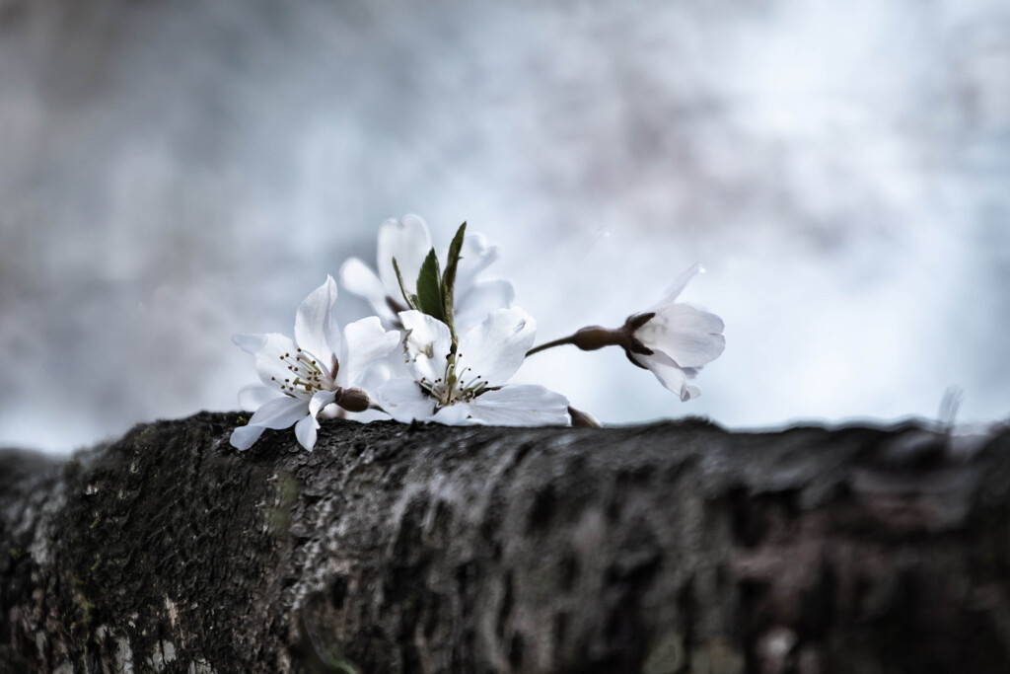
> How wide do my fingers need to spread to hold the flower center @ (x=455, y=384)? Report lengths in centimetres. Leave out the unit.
1.1
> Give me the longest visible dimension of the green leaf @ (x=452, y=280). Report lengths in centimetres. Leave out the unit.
2.2
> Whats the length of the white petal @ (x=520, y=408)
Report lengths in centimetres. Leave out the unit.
1.7
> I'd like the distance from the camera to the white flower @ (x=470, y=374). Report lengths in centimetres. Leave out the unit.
16.7
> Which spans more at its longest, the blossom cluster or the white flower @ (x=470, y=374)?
blossom cluster
